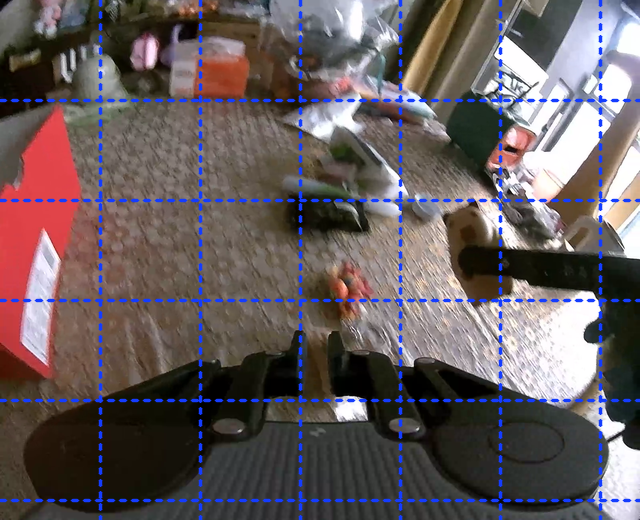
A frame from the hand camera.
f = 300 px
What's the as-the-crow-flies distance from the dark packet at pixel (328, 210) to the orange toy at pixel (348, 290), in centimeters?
8.4 cm

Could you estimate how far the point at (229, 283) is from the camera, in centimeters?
24.0 cm

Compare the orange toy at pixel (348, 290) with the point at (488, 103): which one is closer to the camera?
The orange toy at pixel (348, 290)

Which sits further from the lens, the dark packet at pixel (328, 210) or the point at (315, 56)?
The point at (315, 56)

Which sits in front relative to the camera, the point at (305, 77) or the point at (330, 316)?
The point at (330, 316)

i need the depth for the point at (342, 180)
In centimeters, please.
33.4 cm

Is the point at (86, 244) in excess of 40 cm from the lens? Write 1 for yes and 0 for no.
0

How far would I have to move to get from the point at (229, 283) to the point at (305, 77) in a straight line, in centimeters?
38.4 cm

